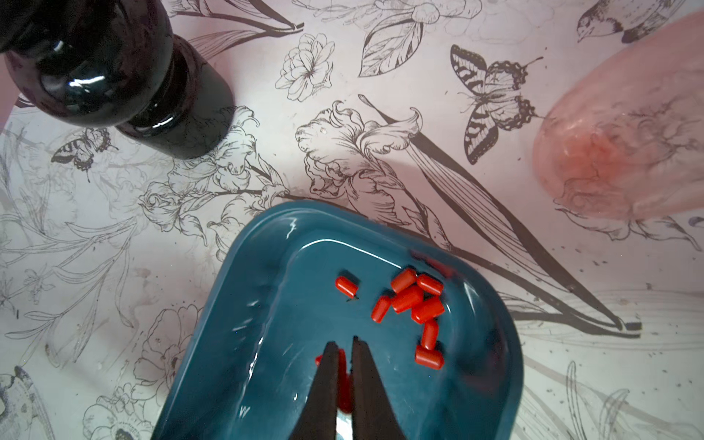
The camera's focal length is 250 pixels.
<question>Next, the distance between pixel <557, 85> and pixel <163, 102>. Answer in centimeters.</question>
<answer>It comes to 30.1 cm.</answer>
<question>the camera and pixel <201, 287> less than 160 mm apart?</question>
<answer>No</answer>
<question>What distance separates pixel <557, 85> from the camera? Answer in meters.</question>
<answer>About 0.189 m from the camera.</answer>
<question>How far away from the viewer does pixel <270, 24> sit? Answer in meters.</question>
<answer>Approximately 0.250 m.</answer>
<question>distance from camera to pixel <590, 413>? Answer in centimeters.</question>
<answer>Close to 15.7 cm.</answer>
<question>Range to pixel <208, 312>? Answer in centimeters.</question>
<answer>14.5 cm, roughly.</answer>
